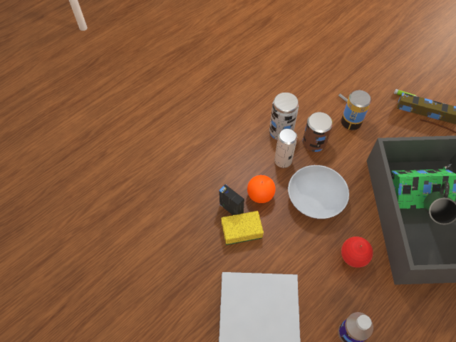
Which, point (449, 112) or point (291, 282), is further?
point (449, 112)

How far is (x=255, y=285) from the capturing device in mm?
1124

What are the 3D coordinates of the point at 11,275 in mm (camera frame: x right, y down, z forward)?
(-573, 276, 1165)

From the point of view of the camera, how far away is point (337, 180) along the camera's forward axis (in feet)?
4.175

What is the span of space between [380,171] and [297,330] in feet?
1.598

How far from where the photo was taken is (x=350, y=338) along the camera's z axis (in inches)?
39.98

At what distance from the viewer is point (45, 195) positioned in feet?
4.218

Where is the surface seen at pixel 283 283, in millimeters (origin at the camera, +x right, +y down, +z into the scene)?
(141, 287, 1127)

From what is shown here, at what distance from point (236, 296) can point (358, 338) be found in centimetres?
30.3

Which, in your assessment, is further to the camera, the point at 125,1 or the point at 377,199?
the point at 125,1

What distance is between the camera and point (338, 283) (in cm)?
114.7

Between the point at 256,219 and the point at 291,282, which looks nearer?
the point at 291,282

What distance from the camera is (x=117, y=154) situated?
4.448 ft

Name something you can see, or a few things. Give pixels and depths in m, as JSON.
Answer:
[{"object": "bottle", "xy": [355, 328], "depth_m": 0.983}]

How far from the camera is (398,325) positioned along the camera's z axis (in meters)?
1.094

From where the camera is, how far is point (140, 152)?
53.51 inches

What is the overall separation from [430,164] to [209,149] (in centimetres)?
66.9
